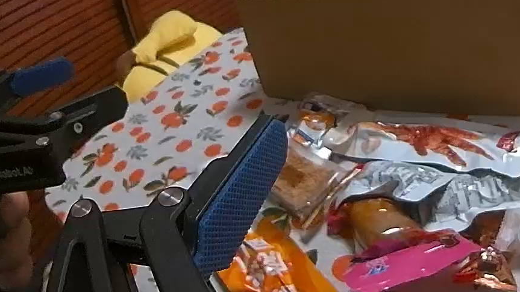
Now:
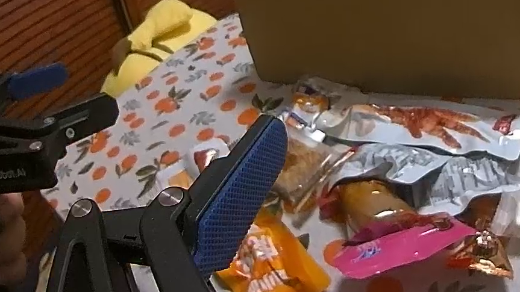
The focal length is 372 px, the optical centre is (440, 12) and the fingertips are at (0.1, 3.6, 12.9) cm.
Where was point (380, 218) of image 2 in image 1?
[387, 235]
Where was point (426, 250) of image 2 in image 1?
[433, 266]
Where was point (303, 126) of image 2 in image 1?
[310, 143]
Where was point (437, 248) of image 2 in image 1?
[443, 265]
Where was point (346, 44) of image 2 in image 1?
[352, 62]
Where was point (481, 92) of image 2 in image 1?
[485, 109]
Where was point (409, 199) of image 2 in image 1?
[415, 216]
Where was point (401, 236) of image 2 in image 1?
[408, 252]
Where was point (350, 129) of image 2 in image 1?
[357, 146]
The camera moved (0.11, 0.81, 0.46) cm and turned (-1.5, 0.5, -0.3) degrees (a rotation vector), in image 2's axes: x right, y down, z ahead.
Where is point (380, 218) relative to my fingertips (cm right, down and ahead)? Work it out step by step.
In image 1: (387, 235)
Lens distortion: too large to triangulate
Depth by eye ≈ 17.9 cm
Right of the camera ≈ -3.2 cm
Down from the camera ≈ 11.3 cm
Offset = (right, down, depth) - fingertips = (-3.2, 11.3, 17.9) - (0.1, 3.6, 12.9) = (-3.3, 7.7, 5.0) cm
Between the fingers? no
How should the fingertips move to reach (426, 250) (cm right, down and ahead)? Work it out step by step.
In image 1: (433, 266)
Lens distortion: too large to triangulate
Depth by eye ≈ 15.0 cm
Right of the camera ≈ -0.6 cm
Down from the camera ≈ 11.3 cm
Offset = (right, down, depth) - fingertips = (-0.6, 11.3, 15.0) - (0.1, 3.6, 12.9) = (-0.7, 7.7, 2.1) cm
Between the fingers? no
